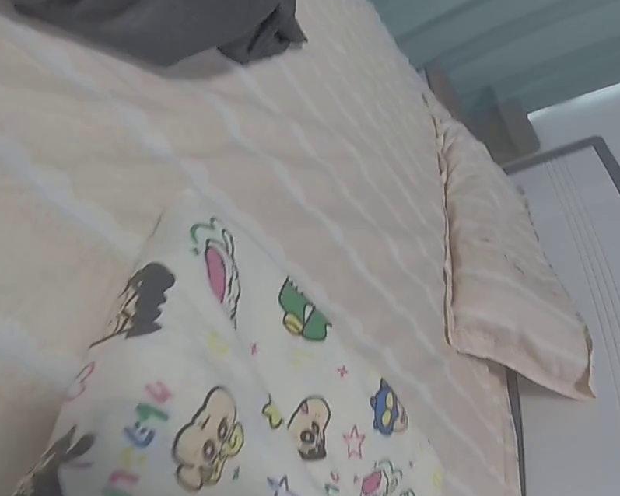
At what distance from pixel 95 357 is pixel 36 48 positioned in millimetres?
185

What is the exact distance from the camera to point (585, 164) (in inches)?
45.20

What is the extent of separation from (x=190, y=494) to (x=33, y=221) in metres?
0.144

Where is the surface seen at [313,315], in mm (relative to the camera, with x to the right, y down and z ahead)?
(3, 44, 262)

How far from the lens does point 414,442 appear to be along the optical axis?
0.324 meters

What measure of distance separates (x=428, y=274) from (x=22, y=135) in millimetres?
526

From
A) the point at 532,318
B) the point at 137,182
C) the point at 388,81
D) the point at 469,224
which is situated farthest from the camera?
the point at 388,81

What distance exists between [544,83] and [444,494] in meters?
1.622

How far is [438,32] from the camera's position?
141.3 cm

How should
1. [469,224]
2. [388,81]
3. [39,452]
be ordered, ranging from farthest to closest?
1. [388,81]
2. [469,224]
3. [39,452]

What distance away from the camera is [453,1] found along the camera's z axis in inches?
51.29

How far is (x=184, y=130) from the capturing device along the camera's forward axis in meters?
0.277

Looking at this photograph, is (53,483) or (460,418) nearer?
(53,483)

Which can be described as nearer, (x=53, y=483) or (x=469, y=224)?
(x=53, y=483)

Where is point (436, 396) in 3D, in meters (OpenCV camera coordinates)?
(0.164, 0.183, 0.479)

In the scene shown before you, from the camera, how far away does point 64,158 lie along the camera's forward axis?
0.195 metres

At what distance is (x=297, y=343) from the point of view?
0.819 feet

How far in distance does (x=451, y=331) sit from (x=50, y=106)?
0.567 meters

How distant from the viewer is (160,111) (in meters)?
0.264

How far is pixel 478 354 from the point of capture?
64.1 centimetres

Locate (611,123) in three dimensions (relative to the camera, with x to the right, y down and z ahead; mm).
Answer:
(1026, -480, 1222)

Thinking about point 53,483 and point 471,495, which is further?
point 471,495

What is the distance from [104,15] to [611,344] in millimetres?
1010
